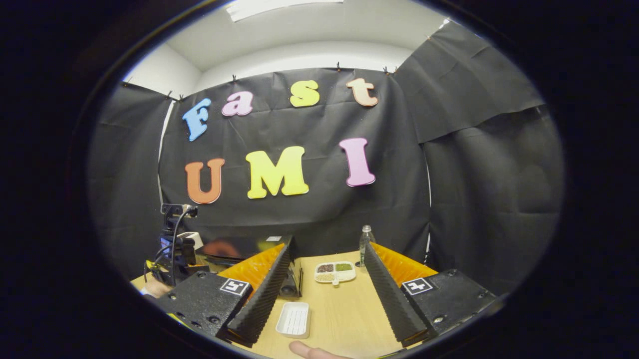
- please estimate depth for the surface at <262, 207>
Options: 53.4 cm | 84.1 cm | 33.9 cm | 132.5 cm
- 84.1 cm
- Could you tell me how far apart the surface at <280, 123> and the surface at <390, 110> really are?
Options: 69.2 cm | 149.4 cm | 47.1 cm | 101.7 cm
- 69.2 cm
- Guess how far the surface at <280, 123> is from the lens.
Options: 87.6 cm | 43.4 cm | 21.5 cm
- 87.6 cm
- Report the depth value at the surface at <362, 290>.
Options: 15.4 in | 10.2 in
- 15.4 in
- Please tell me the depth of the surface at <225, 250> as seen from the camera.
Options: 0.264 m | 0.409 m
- 0.409 m
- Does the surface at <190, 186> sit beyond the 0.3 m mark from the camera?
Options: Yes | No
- Yes
